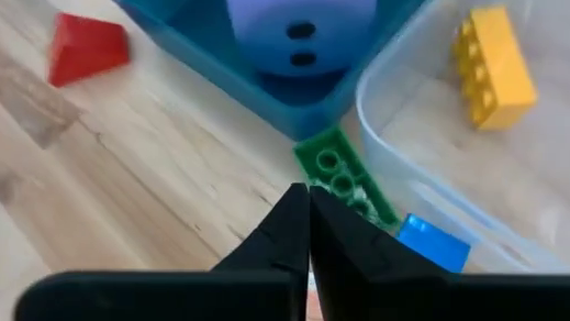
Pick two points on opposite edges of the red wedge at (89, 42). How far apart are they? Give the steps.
Actual size ≈ 4.5 cm
Edge pixels: (88, 78), (91, 17)
Size in the image = √((91 - 88)² + (78 - 17)²) = 61 px
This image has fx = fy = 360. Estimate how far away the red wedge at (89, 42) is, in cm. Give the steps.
Depth = focal length · actual size / size in the image = 360 · 4.5 / 61 = 26.6 cm
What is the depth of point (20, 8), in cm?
32.2
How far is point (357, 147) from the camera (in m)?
0.23
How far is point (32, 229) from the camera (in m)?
0.24
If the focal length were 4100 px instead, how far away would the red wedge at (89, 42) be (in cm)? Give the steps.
Depth = focal length · actual size / size in the image = 4100 · 4.5 / 61 = 302.5 cm
